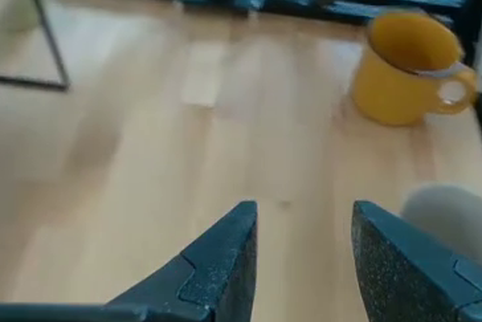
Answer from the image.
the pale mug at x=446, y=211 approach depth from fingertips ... 23.6 centimetres.
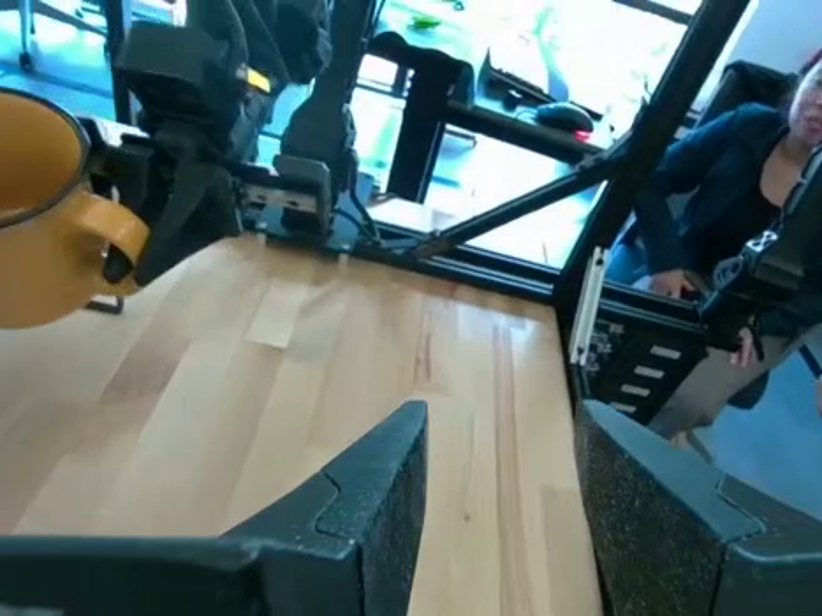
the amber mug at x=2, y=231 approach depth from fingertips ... 17.6 centimetres.
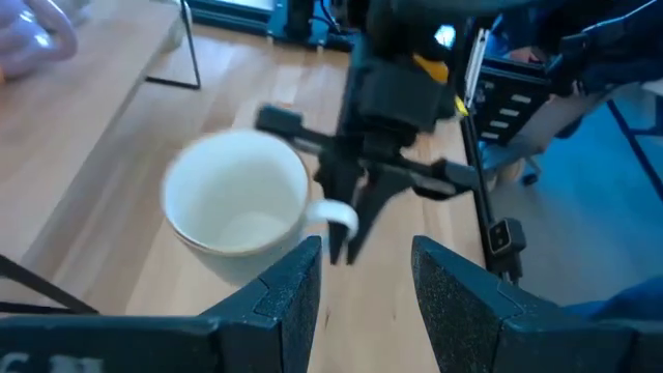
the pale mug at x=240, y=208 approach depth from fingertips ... 13.5 centimetres.
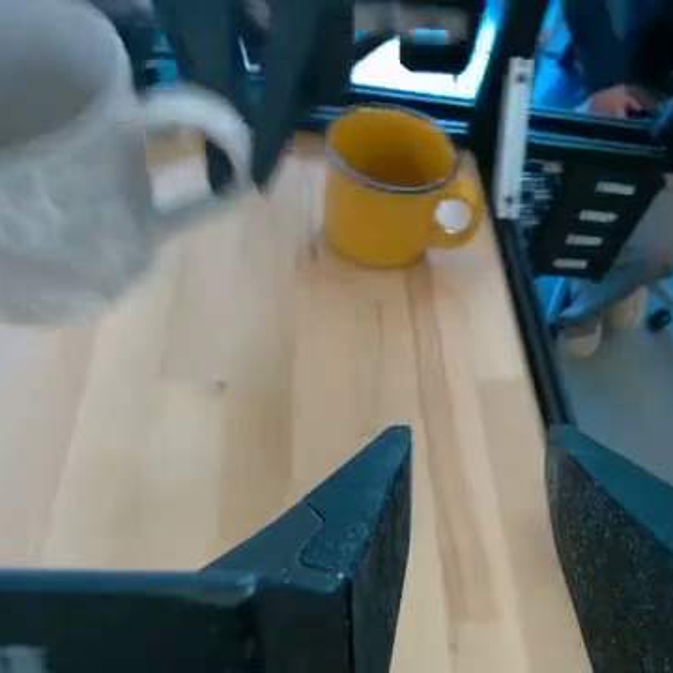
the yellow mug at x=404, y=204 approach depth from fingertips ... 39.5 centimetres.
